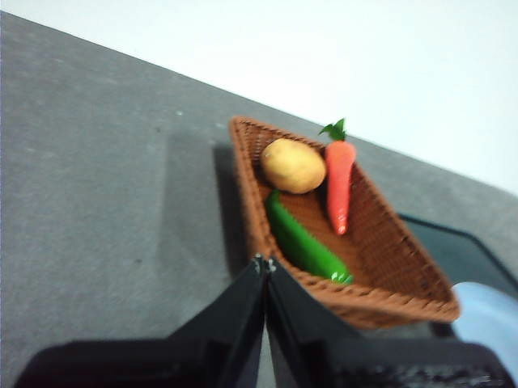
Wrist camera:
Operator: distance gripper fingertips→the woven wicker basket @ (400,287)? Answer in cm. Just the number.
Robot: 27.7
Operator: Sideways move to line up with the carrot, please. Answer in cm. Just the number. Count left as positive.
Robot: -9.9
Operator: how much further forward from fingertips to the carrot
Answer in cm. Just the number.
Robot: 36.8
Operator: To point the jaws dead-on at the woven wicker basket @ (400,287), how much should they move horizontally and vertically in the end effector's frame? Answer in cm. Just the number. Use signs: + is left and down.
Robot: (-13.1, 14.0)
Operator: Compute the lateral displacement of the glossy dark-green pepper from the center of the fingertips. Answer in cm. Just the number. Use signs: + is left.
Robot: -3.4
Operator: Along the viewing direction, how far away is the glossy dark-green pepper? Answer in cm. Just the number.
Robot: 33.5
